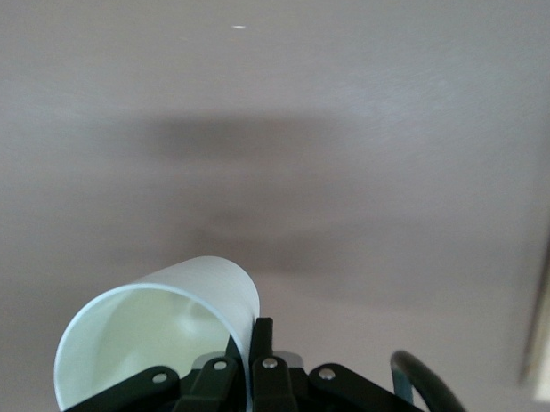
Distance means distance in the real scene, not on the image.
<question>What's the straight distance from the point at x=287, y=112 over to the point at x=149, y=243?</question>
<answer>15 centimeters or so.</answer>
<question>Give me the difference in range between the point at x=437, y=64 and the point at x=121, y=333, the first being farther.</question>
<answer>Something like 6 centimeters.</answer>
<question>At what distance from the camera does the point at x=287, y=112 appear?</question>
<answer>Roughly 24 centimeters.</answer>
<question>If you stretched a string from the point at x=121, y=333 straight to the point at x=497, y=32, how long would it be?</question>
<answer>28 centimeters or so.</answer>
